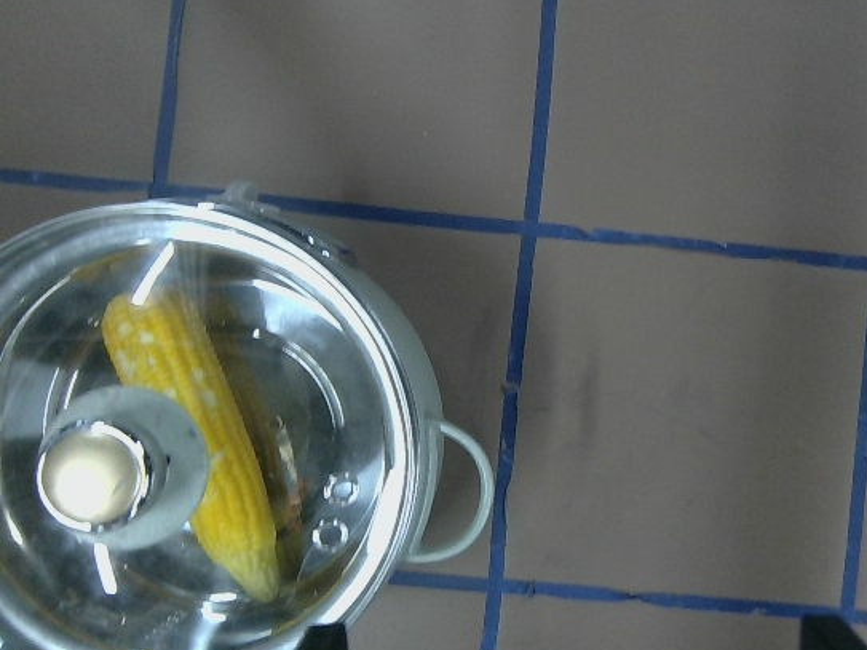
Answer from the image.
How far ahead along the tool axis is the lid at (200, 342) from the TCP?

24 centimetres

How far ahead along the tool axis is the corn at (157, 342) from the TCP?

23 centimetres

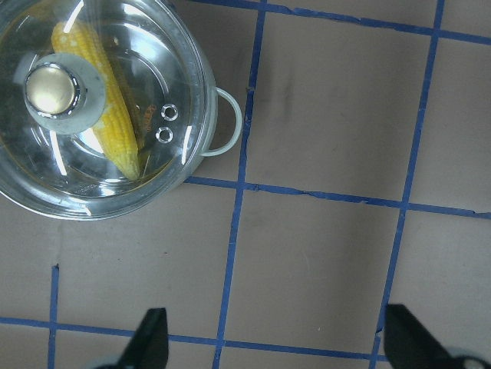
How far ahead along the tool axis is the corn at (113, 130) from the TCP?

24 centimetres

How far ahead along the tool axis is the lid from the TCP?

24 centimetres

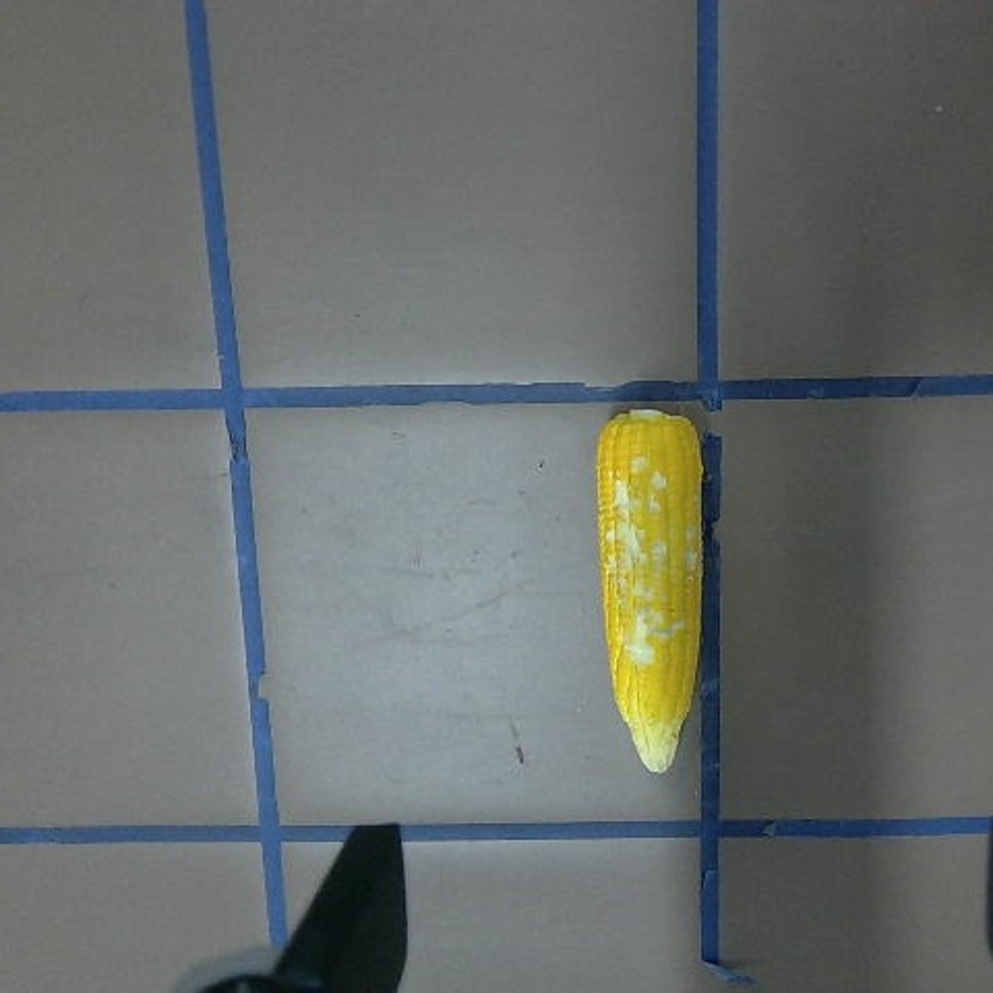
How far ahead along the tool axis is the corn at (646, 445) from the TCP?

28 centimetres

